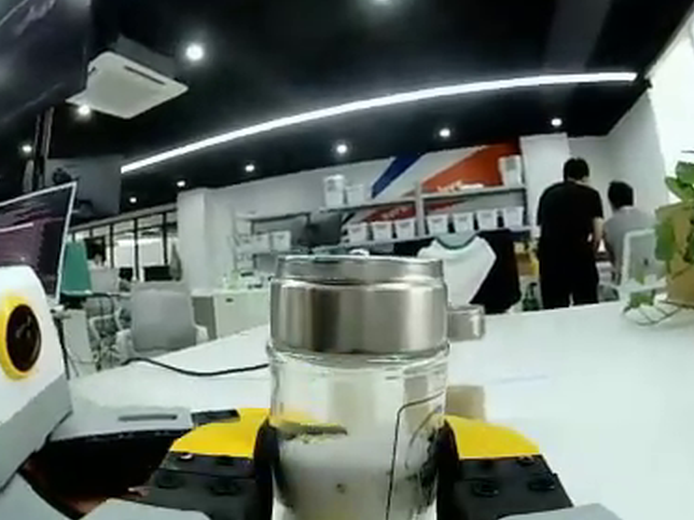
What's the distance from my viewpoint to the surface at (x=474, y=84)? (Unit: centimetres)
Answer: Estimated at 346.8 cm.
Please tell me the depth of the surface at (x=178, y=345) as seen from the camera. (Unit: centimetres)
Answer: 253.9 cm or so.
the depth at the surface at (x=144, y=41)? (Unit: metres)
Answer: Approximately 2.621 m.
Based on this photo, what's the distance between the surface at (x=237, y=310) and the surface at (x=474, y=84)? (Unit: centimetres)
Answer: Straight line: 313.4 cm.
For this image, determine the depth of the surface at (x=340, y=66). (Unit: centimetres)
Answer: Somewhere near 349.7 cm.
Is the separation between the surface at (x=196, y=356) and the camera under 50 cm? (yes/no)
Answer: No.
